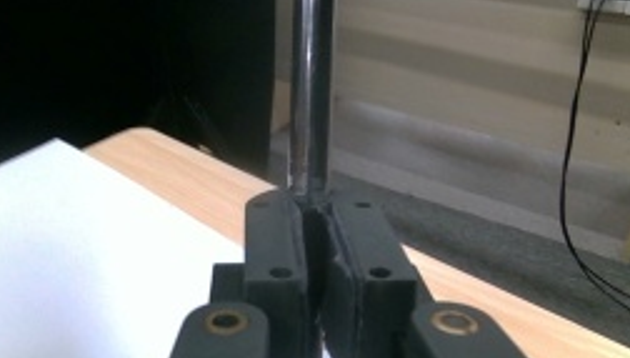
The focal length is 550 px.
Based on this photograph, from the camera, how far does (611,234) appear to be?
1.51 metres

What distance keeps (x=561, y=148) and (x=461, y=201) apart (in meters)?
0.41

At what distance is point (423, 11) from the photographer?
4.609 ft

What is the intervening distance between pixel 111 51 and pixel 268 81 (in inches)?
16.51

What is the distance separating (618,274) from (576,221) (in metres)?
0.18

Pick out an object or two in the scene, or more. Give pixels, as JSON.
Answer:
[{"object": "brush", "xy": [311, 53]}]

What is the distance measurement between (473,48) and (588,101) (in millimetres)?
281

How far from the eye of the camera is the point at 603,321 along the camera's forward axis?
1318 millimetres

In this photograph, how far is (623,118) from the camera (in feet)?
4.13

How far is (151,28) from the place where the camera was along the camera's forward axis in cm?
117.4

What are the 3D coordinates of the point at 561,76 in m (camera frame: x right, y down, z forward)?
(0.545, -0.228, 1.283)

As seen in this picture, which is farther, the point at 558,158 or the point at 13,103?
the point at 558,158

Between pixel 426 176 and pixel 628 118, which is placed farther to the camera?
pixel 426 176

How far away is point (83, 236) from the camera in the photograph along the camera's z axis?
0.41 metres

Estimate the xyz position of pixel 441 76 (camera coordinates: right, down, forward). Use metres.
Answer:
(0.321, -0.264, 1.458)

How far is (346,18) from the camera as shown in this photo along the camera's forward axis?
61.01 inches

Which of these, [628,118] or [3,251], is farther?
[628,118]

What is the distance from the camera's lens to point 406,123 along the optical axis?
1799 millimetres
